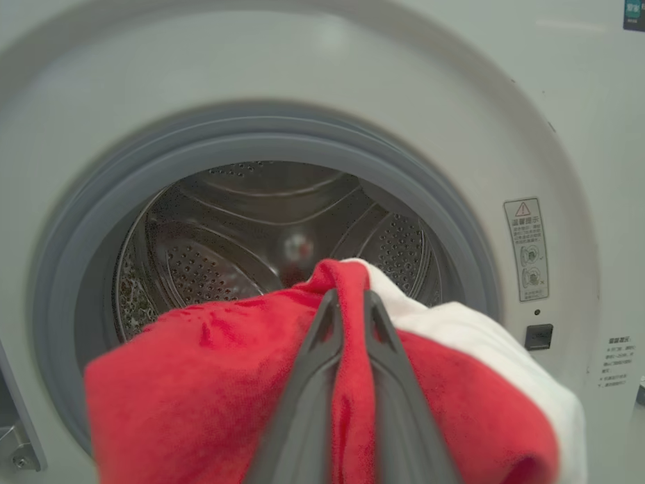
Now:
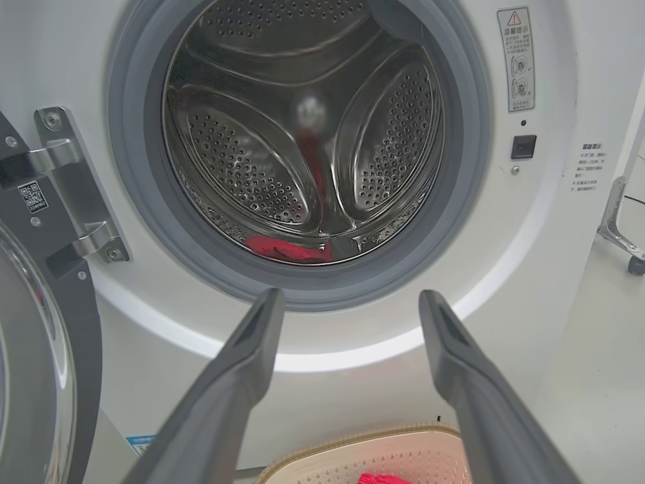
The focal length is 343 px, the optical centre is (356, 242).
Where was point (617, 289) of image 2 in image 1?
[631, 427]
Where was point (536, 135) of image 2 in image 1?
[552, 325]
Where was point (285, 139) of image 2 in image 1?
[267, 272]
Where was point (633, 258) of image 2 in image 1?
[641, 388]
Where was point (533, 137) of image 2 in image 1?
[549, 326]
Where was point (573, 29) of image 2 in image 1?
[589, 222]
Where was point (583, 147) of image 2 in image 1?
[609, 341]
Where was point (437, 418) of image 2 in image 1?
out of view
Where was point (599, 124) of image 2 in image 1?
[625, 316]
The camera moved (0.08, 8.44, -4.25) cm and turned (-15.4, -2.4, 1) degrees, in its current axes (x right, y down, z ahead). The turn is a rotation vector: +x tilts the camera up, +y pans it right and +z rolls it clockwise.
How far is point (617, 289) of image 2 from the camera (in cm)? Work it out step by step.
In image 1: (631, 427)
Lens distortion: too large to triangulate
Estimated depth ≈ 84.1 cm
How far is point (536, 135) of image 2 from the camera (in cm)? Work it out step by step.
In image 1: (552, 325)
Lens distortion: small
Corrected for the turn = (552, 325) rotated by (15.4, 2.4, -1) degrees = (567, 229)
Disparity in y = 229 - 135 = 94 px
Pixels from centre = 229 - 242 = -13 px
Depth = (focal length · move down - pixels from centre · move ahead) / disparity = (343 · 8.44 - (-13) · (-4.25)) / 94 = (2894.92 - 55.25) / 94 = 2839.67 / 94 = 30.2 cm
